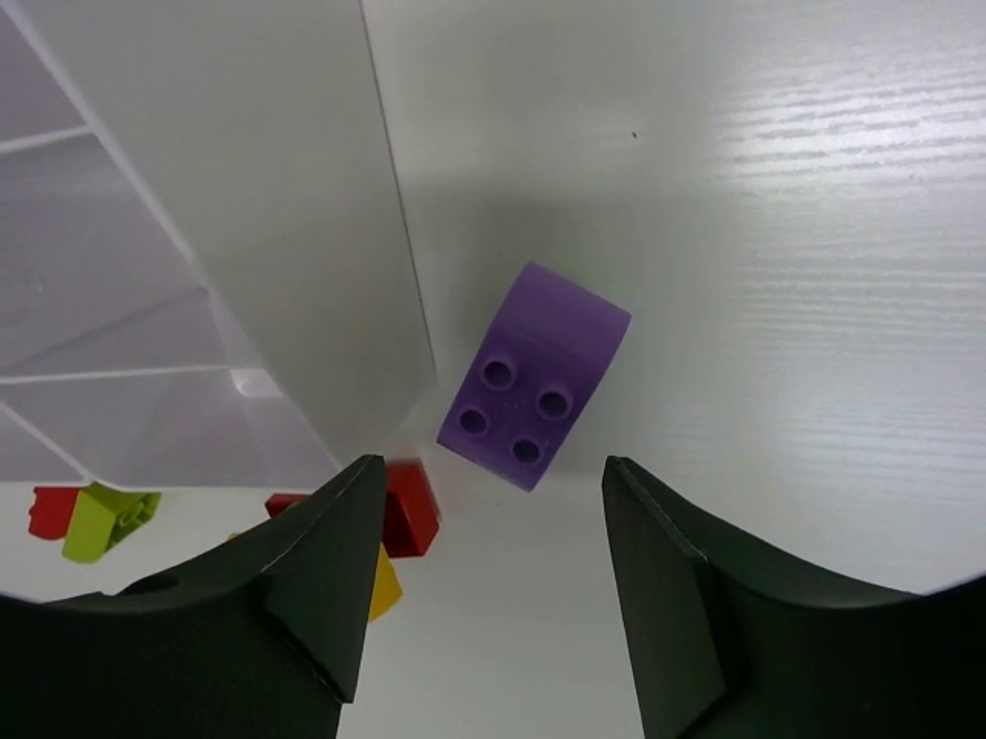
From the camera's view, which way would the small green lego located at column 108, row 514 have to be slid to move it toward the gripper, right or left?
Right.
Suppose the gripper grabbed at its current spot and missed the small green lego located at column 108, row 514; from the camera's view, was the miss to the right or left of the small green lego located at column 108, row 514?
Right.
